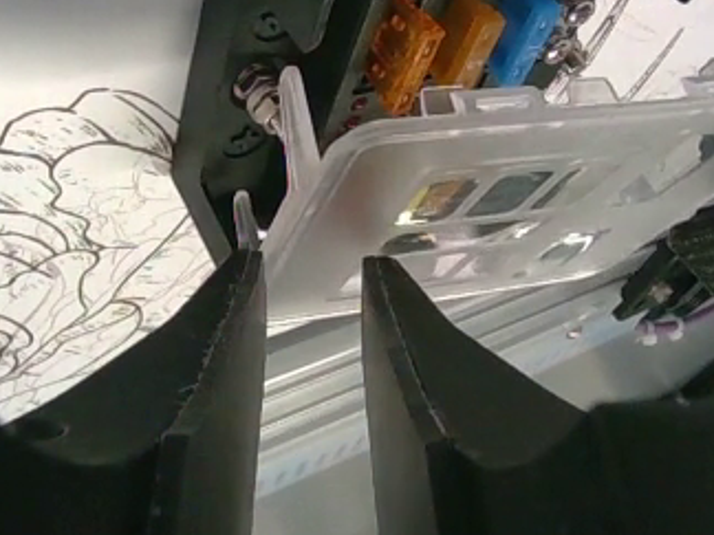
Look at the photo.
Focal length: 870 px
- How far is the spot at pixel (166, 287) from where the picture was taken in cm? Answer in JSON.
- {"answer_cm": 22.4}
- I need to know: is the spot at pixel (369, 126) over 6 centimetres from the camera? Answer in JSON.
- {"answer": true}
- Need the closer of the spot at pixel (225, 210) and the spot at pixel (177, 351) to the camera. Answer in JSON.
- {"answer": "spot at pixel (177, 351)"}
